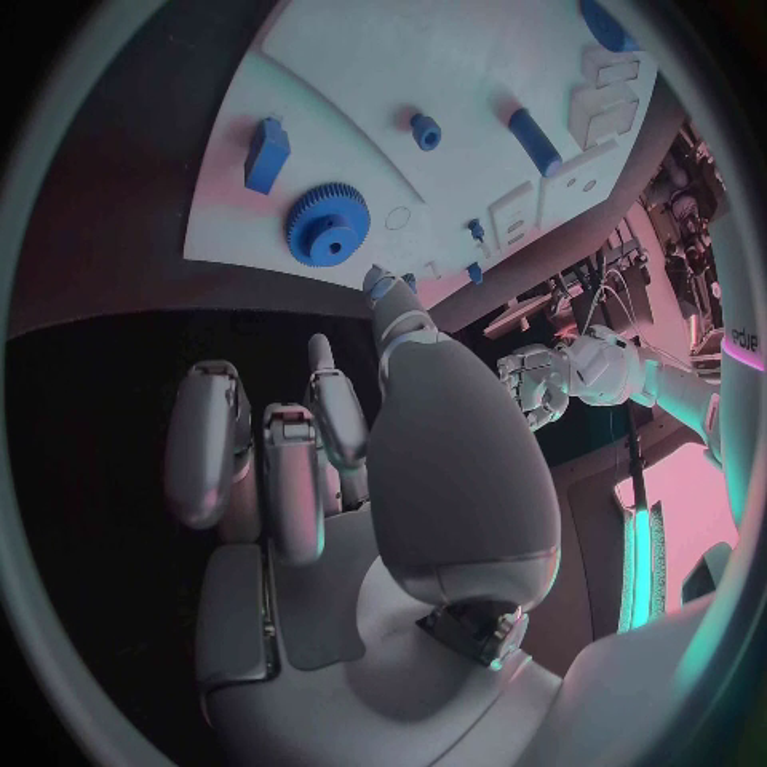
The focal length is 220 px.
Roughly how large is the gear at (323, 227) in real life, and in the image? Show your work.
Real span ≈ 5.8 cm
Edge pixels: (294, 257), (358, 192)
Span in pixels = √((358 - 294)² + (257 - 192)²) = 91 px
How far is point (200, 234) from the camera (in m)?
0.10
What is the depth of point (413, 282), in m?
0.26
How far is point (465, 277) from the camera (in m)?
0.34
